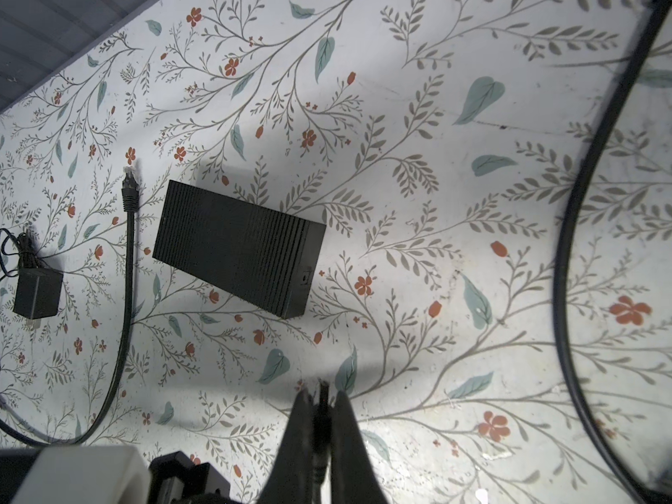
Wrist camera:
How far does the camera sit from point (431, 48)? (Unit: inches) 7.4 in
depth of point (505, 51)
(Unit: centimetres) 17.3 cm
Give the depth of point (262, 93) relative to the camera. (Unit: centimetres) 23.5 cm
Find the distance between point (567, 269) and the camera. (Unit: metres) 0.155 m
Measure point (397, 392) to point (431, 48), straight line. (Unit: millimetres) 214 mm
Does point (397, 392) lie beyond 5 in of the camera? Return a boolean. true
